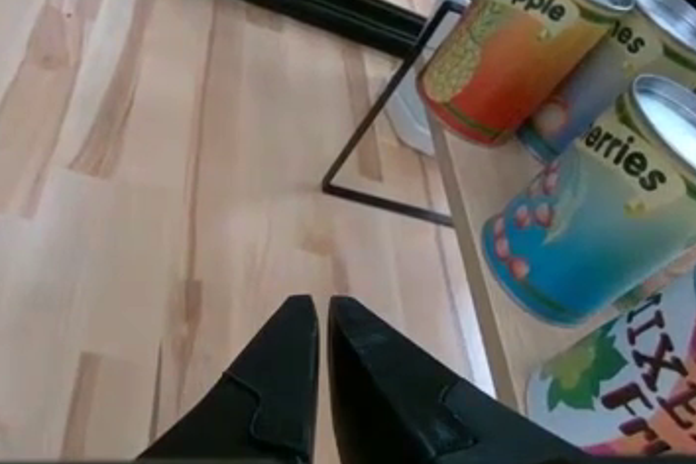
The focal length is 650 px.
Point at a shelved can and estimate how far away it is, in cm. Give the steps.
Location: (659, 175)
Endpoints: (577, 141), (659, 264)
Size in the image = sqrt((659 - 577)^2 + (264 - 141)^2) = 148 px
Real size ≈ 5.9 cm
Distance from the camera = focal length * real size / size in the image = 650 * 5.9 / 148 = 25.9 cm
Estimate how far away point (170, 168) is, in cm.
46.6
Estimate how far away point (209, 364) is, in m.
0.381
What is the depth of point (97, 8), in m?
0.544
